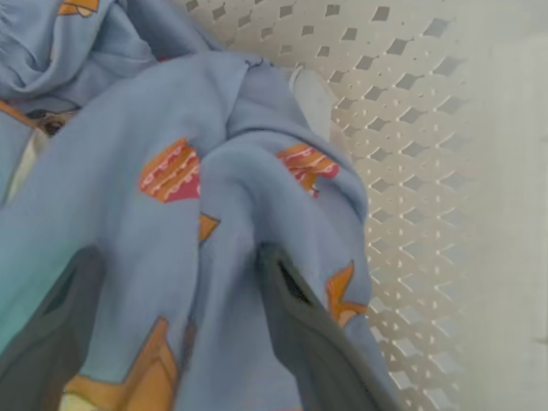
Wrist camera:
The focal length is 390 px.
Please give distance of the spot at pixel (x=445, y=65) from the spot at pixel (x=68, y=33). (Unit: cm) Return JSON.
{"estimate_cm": 11.8}
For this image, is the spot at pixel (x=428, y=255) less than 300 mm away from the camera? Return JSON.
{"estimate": true}
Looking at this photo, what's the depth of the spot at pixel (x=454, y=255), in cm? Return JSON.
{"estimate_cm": 13.7}
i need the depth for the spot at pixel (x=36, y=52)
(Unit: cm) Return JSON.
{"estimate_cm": 10.7}
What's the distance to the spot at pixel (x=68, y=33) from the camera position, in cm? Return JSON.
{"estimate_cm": 11.0}
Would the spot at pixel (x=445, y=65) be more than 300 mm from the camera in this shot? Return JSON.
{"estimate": false}
